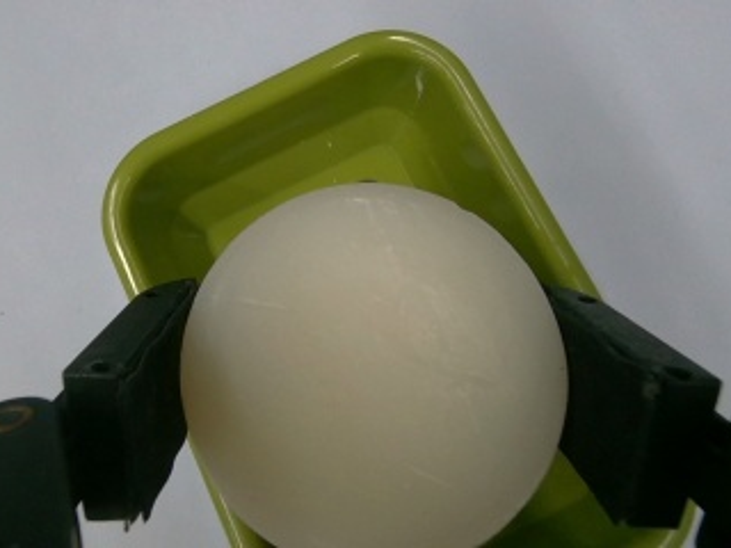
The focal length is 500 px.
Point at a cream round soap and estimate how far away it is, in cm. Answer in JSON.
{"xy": [375, 382], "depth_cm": 7.2}
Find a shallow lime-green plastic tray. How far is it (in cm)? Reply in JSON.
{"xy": [375, 113], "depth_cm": 13.2}
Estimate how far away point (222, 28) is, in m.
0.161
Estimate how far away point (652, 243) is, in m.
0.139
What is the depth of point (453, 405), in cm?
7.1
